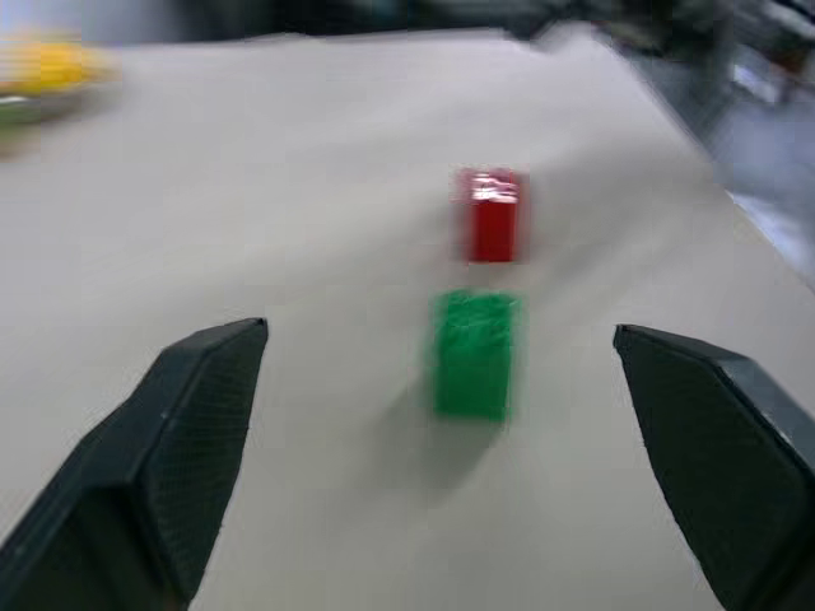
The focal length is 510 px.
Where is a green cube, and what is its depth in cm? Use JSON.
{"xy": [474, 344], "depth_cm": 16.5}
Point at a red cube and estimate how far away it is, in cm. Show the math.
Pixel: (493, 194)
Opposite edges: (492, 169), (492, 261)
Size in pixels = 261 − 169 = 92 px
Real size ≈ 4.7 cm
Distance from the camera = focal length × real size / size in pixels = 510 × 4.7 / 92 = 26.1 cm
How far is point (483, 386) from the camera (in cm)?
17.2
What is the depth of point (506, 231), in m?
0.25
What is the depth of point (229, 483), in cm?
8.0
